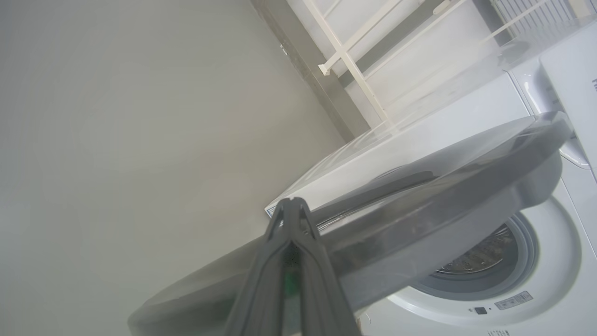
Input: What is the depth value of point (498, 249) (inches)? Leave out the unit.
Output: 19.5
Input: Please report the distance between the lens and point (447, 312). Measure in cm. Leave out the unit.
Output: 60.8
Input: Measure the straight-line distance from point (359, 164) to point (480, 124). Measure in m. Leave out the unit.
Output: 0.231
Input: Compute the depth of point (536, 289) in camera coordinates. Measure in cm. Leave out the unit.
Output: 47.2
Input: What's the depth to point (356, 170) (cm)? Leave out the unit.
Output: 52.8
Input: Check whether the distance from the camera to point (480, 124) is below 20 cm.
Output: no
